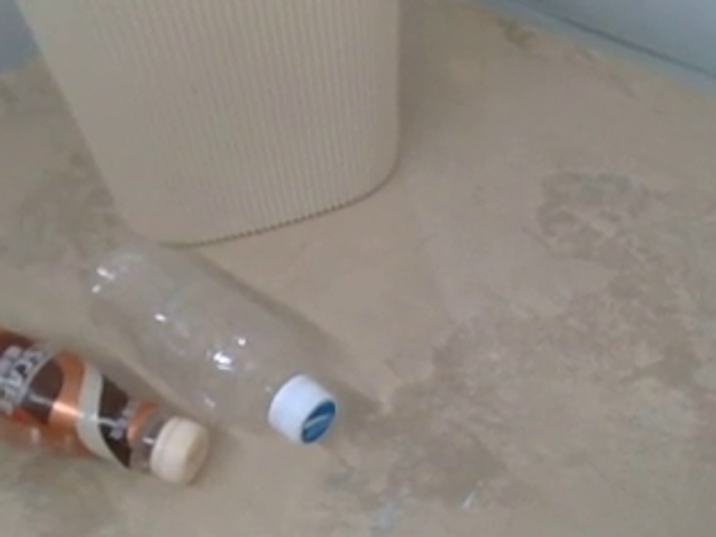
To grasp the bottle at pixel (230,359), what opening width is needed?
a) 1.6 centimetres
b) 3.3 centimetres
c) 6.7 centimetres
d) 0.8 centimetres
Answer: c
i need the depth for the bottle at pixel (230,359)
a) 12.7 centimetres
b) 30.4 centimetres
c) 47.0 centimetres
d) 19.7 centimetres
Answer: c
